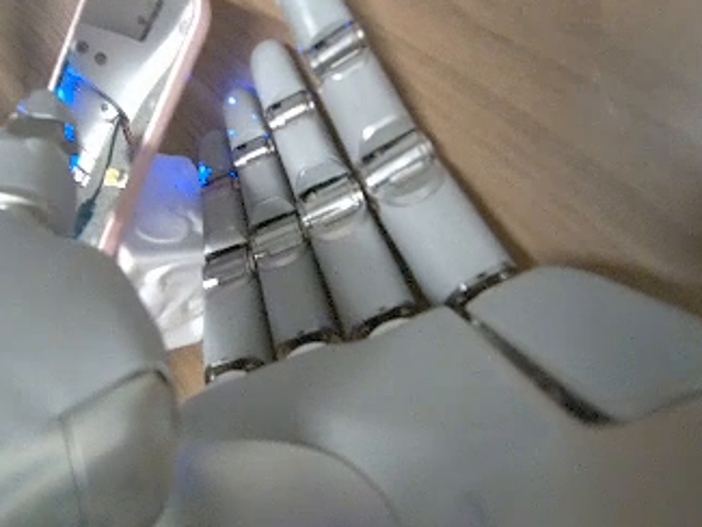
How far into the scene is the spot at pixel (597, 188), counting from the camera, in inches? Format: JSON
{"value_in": 4.3}

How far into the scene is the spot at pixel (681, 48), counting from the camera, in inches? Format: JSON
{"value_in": 3.9}

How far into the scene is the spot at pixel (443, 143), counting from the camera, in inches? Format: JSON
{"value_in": 4.9}

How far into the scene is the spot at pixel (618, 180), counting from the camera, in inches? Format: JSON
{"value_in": 4.2}

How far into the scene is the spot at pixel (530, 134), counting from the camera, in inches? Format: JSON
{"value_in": 4.5}

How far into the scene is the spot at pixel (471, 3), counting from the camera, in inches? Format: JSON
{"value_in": 4.6}

